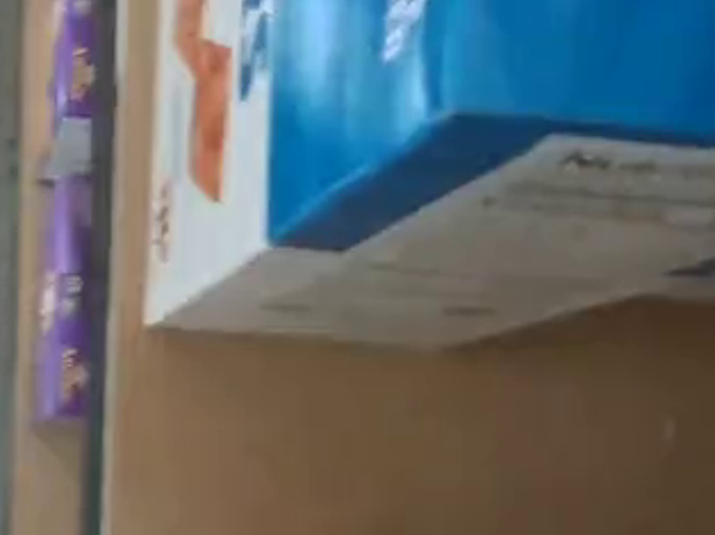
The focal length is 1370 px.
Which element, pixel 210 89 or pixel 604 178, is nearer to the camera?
pixel 604 178

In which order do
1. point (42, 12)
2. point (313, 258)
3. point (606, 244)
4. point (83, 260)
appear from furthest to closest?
point (42, 12) > point (83, 260) > point (313, 258) > point (606, 244)

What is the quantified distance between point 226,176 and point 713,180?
10.4 cm

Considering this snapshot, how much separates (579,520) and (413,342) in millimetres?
66

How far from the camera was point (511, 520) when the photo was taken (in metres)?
0.34

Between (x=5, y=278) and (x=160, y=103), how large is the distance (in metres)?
0.73

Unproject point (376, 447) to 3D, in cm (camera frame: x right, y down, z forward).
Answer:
(0.5, 4.4, 33.4)

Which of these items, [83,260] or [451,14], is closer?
[451,14]

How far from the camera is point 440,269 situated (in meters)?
0.21

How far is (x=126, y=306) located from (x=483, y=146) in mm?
202

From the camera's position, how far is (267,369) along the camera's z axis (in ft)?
1.08

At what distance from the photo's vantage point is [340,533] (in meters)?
0.33

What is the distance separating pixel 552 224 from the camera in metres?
0.17

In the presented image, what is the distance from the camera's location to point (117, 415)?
1.047 feet

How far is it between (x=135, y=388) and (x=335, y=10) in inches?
6.67

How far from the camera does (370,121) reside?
5.90 inches

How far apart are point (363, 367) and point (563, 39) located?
217 mm

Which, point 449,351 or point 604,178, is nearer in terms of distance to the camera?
point 604,178

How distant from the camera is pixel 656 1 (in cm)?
12.6

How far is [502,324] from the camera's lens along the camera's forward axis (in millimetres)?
281

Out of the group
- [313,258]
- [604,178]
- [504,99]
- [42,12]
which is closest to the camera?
[504,99]

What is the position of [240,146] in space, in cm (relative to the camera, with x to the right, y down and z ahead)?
(-1.9, -1.9, 22.0)

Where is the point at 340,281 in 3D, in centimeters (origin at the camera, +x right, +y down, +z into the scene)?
(-0.3, 0.2, 22.7)
